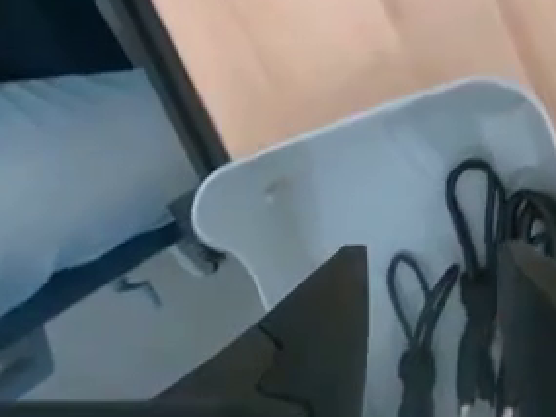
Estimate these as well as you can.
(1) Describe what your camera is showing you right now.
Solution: I'm looking down at a pale, round-cornered tray on a light wooden surface, with bundled black cables lying in its right side. Dark, angular shapes that are probably my gripper's fingers rise from the bottom of the view. Off to the left, past the dark edge of the surface, there is something pale and soft-looking like bedding, and a light floor below it.
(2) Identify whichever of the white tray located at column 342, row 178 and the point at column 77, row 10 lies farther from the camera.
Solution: The point at column 77, row 10
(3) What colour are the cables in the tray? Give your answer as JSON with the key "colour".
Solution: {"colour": "black"}
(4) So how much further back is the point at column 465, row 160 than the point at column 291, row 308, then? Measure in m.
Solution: Around 0.208 m
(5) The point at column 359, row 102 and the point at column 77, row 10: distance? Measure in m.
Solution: Around 0.545 m
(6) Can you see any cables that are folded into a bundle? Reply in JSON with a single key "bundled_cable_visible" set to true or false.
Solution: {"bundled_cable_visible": true}
